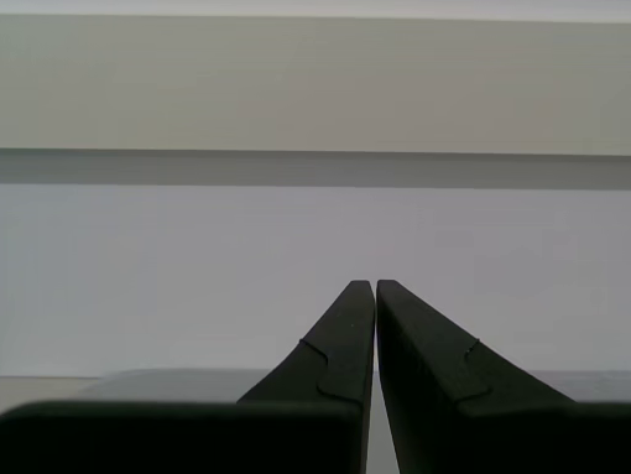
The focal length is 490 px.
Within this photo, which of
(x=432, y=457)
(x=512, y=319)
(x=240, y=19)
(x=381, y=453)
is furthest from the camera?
(x=512, y=319)

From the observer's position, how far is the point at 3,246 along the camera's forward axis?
0.556 meters

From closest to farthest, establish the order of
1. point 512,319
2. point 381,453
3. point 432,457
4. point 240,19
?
1. point 432,457
2. point 240,19
3. point 381,453
4. point 512,319

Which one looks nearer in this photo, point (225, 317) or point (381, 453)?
point (381, 453)

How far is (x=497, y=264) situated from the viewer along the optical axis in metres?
0.556

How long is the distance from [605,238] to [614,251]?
21 mm

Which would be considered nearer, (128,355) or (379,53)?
(379,53)

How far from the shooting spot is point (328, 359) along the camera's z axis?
6.8 cm

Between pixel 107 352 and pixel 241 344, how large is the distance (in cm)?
16.8

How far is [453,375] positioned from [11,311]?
65.3 centimetres

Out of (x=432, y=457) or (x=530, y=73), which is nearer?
(x=432, y=457)

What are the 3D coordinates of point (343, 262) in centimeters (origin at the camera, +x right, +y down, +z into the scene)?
(3.2, 3.0, 55.8)

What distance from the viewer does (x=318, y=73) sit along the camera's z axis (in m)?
0.439

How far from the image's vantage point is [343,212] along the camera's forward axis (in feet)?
1.757

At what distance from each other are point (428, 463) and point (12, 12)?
51.4 cm

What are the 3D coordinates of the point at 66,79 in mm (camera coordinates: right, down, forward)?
(-231, -145, 445)

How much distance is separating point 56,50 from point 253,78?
0.180 metres

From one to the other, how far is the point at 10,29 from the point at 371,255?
0.416 metres

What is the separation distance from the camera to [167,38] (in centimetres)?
43.0

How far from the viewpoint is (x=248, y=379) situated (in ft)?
1.971

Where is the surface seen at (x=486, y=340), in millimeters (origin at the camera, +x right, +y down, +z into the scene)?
(211, 128, 595)

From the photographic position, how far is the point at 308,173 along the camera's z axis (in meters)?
0.520

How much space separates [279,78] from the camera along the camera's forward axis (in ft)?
1.446
